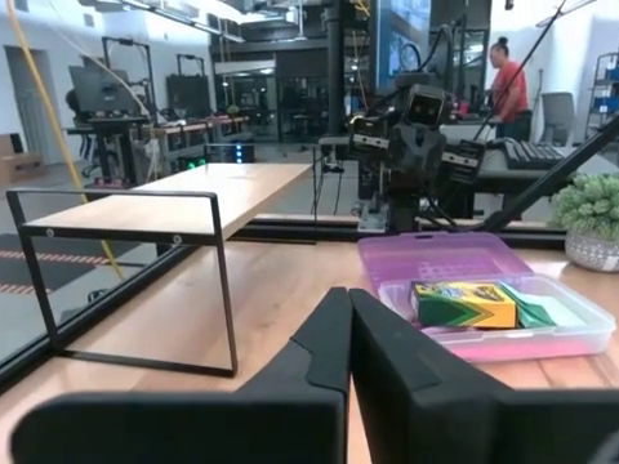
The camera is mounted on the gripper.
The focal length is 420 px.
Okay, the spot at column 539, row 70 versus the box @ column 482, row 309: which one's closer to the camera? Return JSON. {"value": "box @ column 482, row 309"}
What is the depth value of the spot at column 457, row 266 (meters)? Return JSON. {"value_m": 0.597}
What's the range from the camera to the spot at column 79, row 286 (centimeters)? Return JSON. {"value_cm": 227.6}
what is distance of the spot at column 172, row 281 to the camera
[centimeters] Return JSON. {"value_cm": 60.9}
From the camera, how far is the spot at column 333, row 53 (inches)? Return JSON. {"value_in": 46.4}
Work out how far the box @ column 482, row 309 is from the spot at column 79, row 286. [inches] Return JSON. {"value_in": 92.7}
